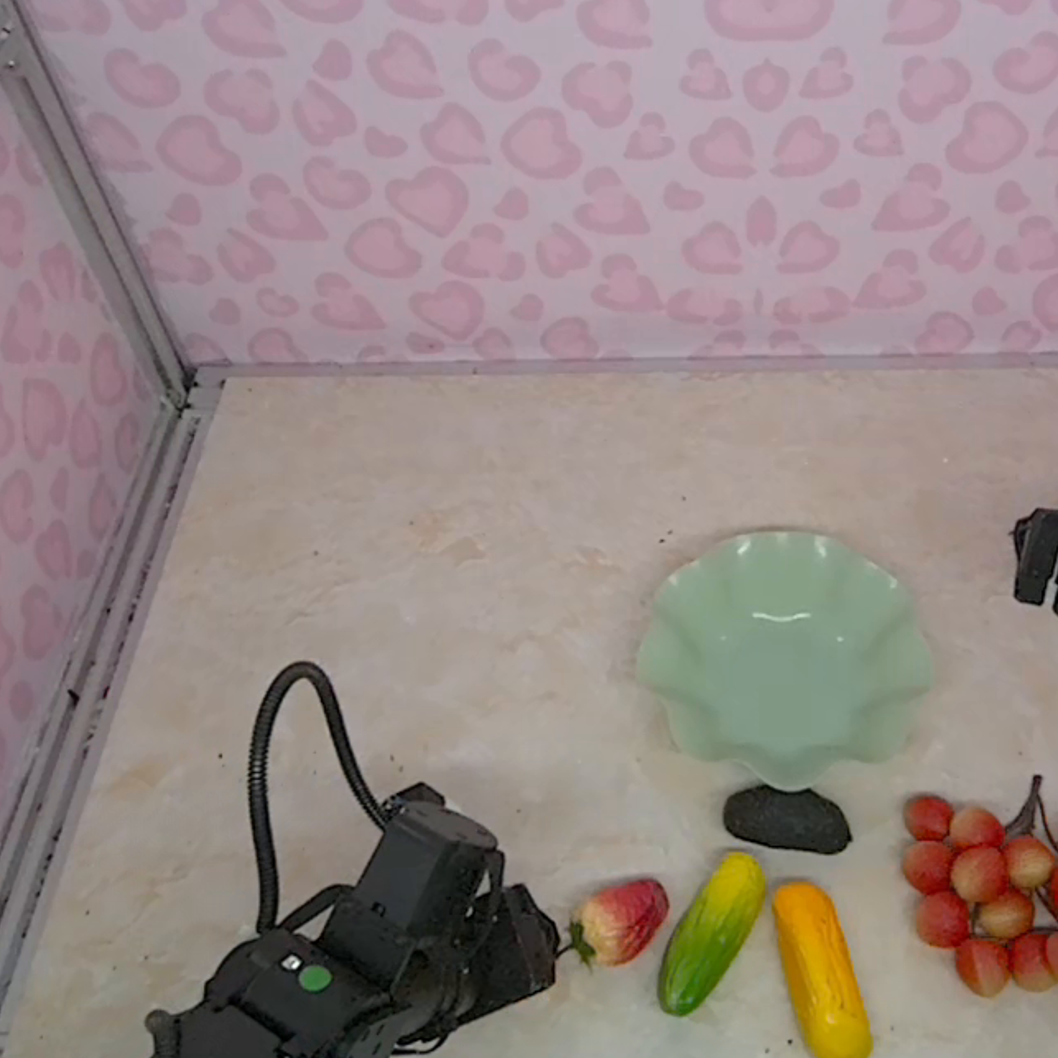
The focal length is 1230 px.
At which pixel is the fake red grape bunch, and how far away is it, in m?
(1024, 897), 0.868 m
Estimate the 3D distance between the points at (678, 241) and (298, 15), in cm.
37.7
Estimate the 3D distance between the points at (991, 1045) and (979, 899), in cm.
9.3
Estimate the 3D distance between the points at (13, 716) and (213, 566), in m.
0.193
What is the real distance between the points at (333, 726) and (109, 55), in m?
0.608
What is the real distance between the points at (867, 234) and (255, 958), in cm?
80.8
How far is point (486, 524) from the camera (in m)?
1.114
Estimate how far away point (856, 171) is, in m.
1.105
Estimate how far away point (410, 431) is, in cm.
120.8
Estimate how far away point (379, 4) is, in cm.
97.9
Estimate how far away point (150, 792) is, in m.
0.950
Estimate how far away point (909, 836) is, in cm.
91.2
